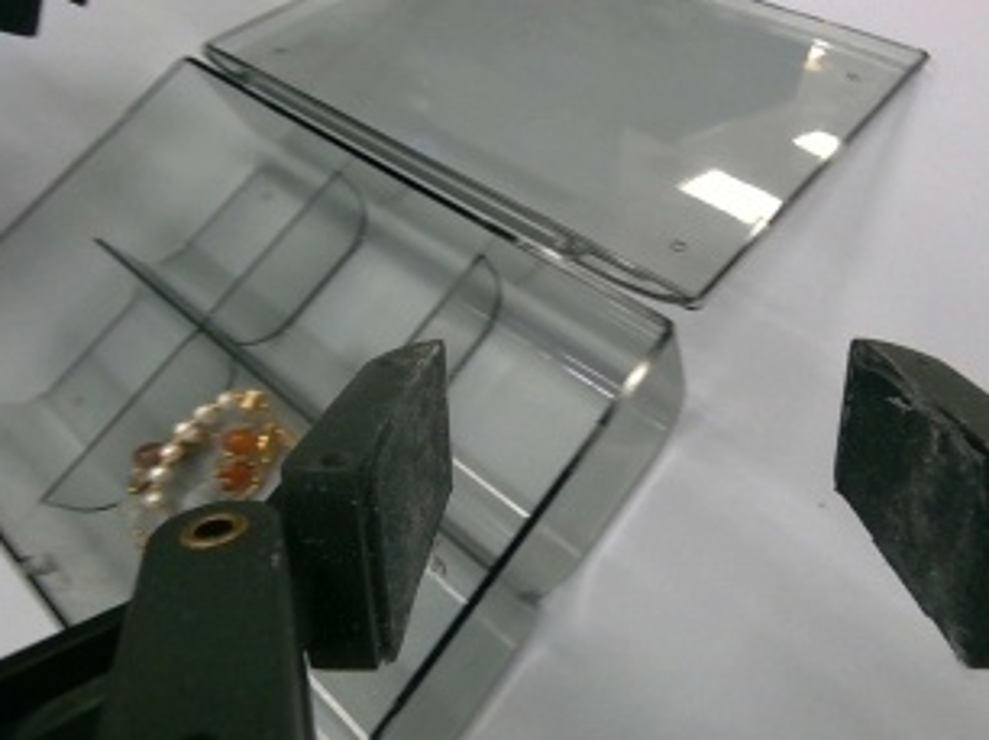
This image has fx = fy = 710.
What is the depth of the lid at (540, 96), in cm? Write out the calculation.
Real span ≈ 18.0 cm
Endpoints: (277, 13), (807, 180)
Span in pixels = √((807 − 277)² + (180 − 13)²) = 556 px
Depth = focal length × real span / span in pixels = 710 × 18.0 / 556 = 23.0 cm
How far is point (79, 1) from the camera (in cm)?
22.6
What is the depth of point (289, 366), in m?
0.21
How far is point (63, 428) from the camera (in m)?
0.22
